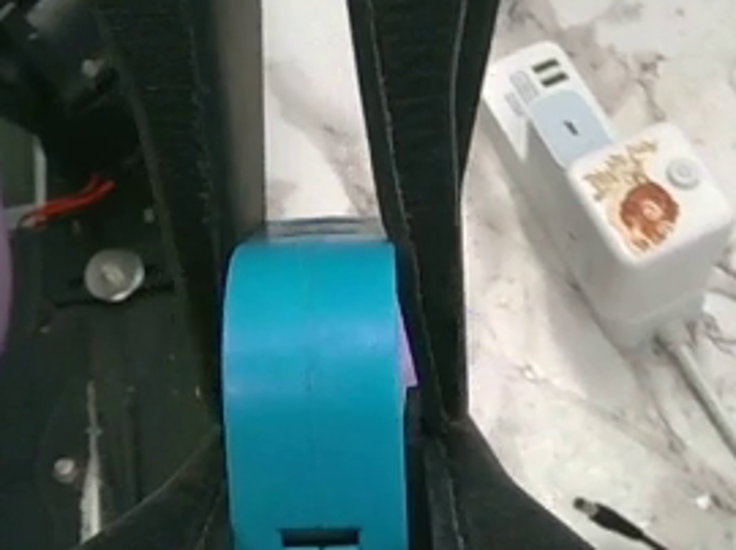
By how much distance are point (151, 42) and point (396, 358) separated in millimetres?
38

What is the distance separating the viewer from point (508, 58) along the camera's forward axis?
1.790 feet

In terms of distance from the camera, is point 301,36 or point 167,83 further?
point 301,36

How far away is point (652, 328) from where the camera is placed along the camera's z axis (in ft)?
1.577

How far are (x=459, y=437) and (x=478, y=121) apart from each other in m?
0.457

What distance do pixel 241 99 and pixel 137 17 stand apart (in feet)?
0.064

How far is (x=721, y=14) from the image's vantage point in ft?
1.879

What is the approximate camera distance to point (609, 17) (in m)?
0.582

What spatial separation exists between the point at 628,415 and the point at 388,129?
40.5 cm

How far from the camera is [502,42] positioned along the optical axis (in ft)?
1.916

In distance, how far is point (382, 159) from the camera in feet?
0.348

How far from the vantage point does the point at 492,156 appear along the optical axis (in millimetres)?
554

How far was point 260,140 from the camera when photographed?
132mm

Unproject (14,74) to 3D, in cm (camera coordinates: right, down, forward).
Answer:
(-15.4, -8.8, 47.1)

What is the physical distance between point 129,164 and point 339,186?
0.369 feet

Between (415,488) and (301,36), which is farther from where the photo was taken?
(301,36)

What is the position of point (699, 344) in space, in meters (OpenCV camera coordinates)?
(0.155, 0.032, 0.494)

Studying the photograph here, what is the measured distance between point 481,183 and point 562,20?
11.2cm

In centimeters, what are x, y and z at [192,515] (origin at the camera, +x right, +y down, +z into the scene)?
(-1.6, 2.3, 10.1)

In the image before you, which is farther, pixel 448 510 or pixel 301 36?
pixel 301 36

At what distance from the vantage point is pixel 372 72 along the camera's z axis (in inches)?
3.99
